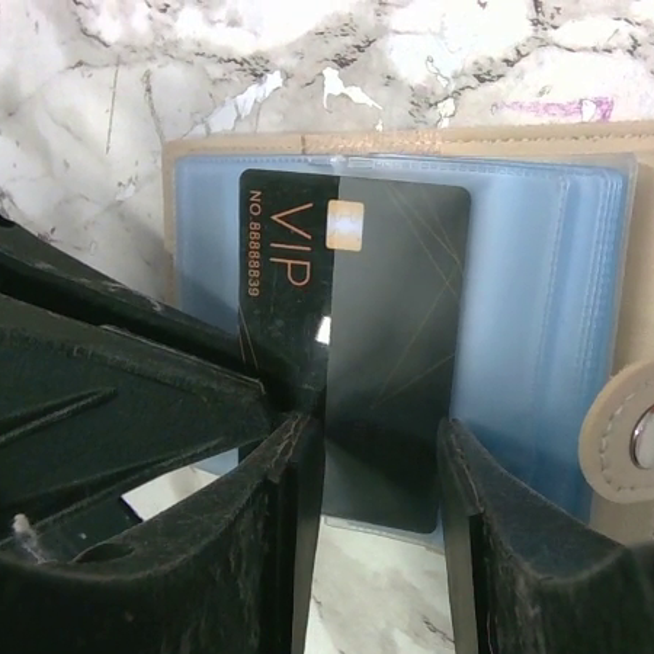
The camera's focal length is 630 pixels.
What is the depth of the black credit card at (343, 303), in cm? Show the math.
Physical size ≈ 8.5 cm
Endpoints: (324, 512), (356, 178)
Apparent size = √((356 - 324)² + (512 - 178)²) = 336 px
Depth = focal length · physical size / apparent size = 630 · 8.5 / 336 = 15.9 cm
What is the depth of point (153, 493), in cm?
23.6
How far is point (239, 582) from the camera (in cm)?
7.4
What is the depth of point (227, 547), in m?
0.075
